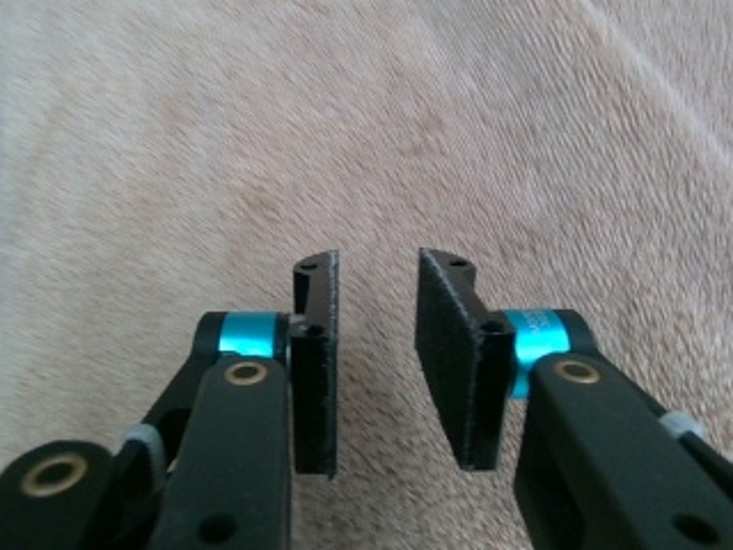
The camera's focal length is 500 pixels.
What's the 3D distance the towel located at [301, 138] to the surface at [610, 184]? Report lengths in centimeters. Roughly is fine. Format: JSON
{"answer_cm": 11}
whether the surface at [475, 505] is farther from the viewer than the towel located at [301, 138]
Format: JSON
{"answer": false}
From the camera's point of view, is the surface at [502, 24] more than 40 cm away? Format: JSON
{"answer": false}
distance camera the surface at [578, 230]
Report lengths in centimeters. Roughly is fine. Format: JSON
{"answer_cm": 17}
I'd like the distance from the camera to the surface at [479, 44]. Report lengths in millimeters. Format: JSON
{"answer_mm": 196}
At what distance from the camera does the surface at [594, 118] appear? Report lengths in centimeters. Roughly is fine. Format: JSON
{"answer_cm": 18}
